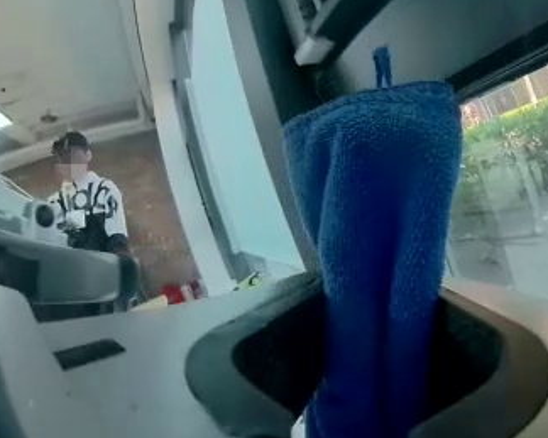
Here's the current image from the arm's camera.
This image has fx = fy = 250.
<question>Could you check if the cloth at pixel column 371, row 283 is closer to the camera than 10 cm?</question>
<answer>yep</answer>
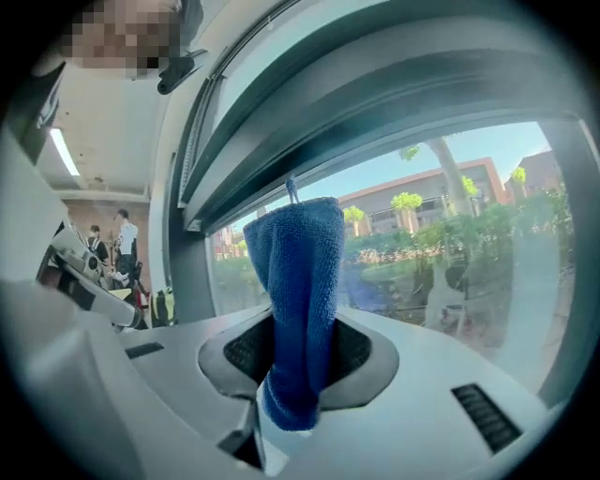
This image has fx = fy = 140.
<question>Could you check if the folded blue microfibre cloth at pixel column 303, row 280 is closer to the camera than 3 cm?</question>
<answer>nope</answer>
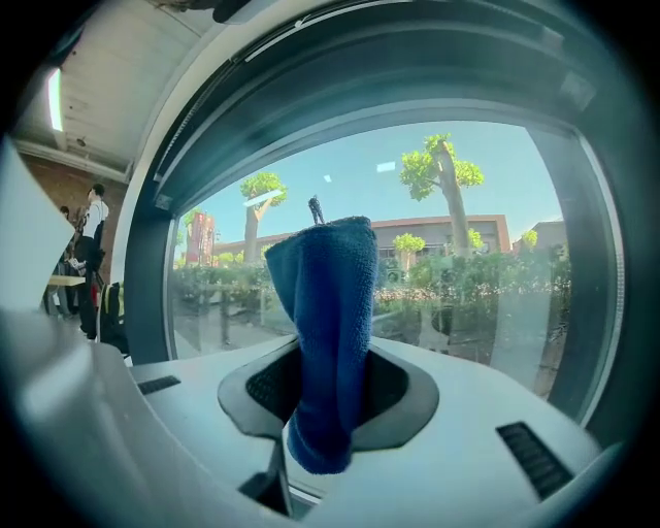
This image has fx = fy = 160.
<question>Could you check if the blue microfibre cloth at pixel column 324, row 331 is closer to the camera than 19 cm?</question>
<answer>yep</answer>
